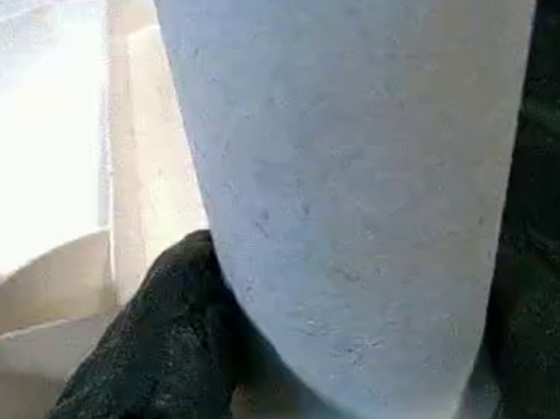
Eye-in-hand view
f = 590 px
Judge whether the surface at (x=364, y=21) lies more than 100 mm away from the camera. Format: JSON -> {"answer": false}
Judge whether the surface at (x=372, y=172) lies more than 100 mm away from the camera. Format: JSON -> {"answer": false}
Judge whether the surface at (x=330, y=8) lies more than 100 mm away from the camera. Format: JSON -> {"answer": false}
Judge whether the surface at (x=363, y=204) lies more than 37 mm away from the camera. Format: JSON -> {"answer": true}
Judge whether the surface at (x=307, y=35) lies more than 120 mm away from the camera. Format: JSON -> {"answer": false}
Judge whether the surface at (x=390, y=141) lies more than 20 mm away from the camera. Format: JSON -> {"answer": true}
